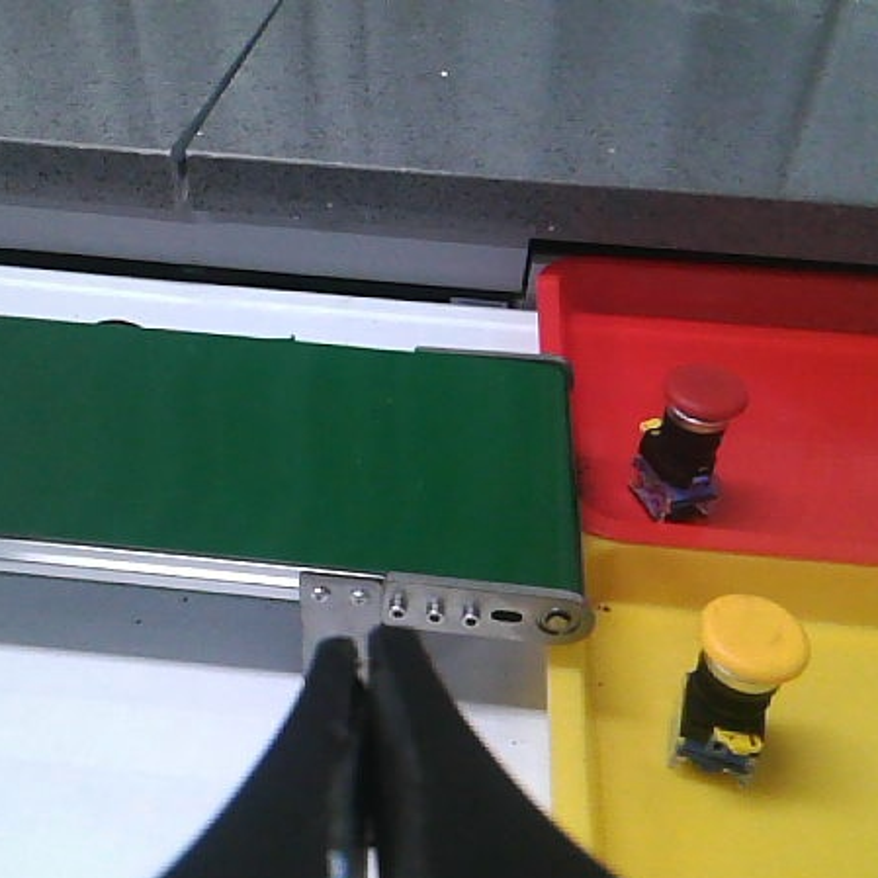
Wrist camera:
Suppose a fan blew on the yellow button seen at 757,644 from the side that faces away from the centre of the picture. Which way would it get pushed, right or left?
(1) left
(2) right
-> 1
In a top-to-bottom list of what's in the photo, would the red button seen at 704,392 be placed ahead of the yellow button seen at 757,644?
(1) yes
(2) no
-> 1
